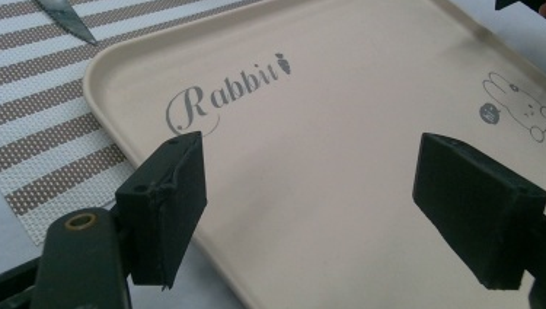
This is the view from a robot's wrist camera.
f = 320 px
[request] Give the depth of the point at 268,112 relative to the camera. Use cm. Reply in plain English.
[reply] The point at 268,112 lies at roughly 19.5 centimeters from the camera.
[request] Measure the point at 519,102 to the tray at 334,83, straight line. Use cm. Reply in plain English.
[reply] The point at 519,102 and the tray at 334,83 are 20.4 centimeters apart.
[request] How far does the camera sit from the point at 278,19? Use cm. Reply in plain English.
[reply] From the look of it, the point at 278,19 is 24.8 centimeters from the camera.
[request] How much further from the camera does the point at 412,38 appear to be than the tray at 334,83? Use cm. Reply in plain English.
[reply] Taking the tray at 334,83 as the reference, the point at 412,38 is farther away by 7.1 centimeters.
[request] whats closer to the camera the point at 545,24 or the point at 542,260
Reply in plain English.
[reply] In the depth comparison of the point at 545,24 and the point at 542,260, the closer one is the point at 542,260.
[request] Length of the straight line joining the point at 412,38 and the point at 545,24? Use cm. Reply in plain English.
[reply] distance from the point at 412,38 to the point at 545,24 is roughly 28.9 centimeters
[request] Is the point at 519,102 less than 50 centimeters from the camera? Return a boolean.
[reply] True
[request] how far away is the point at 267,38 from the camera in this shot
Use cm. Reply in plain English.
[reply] Along the camera's viewing axis, the point at 267,38 is 23.2 centimeters out.
